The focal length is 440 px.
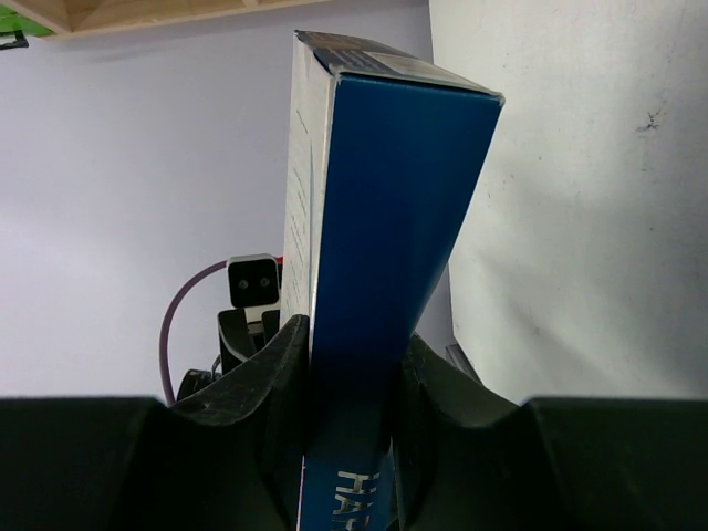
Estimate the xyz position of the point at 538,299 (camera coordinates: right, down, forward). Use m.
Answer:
(0.139, 0.026, 0.324)

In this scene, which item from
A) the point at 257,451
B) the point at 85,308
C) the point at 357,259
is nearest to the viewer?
the point at 257,451

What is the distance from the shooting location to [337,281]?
0.086 m

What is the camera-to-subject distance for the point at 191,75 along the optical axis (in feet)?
1.862

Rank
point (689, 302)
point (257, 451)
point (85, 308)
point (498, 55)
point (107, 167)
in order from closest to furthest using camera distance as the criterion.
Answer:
point (257, 451)
point (689, 302)
point (498, 55)
point (107, 167)
point (85, 308)

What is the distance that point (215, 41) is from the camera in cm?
55.9

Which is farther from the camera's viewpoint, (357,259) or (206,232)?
(206,232)

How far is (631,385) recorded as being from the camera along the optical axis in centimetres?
22.1

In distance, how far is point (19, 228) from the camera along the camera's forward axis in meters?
0.609

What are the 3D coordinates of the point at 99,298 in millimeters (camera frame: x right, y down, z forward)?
(-376, 51, 643)

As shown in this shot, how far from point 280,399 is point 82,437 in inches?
1.97

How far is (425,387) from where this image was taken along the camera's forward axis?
0.273ft

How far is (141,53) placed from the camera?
0.557m

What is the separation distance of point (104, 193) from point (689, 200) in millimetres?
648

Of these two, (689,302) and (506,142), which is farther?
(506,142)

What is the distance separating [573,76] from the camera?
23.5 cm

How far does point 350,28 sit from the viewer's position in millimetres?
564

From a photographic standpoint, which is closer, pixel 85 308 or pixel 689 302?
pixel 689 302

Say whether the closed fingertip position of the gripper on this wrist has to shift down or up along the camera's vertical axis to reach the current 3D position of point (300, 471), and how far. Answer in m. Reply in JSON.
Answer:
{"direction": "down", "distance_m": 0.032}

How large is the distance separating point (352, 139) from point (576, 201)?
22.1cm

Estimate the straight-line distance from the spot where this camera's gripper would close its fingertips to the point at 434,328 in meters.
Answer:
0.564

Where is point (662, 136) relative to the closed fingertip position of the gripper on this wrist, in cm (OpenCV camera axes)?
(13.0, -7.1, 2.7)

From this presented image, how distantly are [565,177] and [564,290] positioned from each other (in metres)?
0.073

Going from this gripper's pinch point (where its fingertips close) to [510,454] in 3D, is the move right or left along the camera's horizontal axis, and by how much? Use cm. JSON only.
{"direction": "right", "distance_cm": 1.6}

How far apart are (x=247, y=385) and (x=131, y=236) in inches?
24.16

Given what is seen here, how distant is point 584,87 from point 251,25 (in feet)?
1.529

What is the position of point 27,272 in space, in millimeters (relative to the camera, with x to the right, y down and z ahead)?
(-472, 13, 626)
